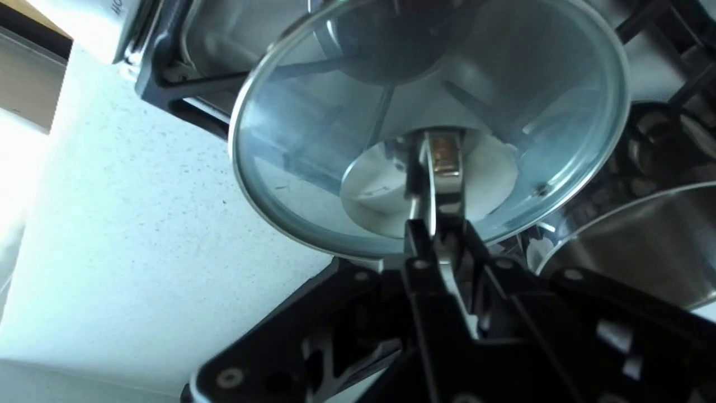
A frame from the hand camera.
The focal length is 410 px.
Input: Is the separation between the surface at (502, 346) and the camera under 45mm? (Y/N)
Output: N
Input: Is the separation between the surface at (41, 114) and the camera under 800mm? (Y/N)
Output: N
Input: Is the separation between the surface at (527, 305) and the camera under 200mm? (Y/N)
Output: Y
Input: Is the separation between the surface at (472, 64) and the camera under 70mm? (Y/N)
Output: N
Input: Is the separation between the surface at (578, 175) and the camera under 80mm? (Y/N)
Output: N
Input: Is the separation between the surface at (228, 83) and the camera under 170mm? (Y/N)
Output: N
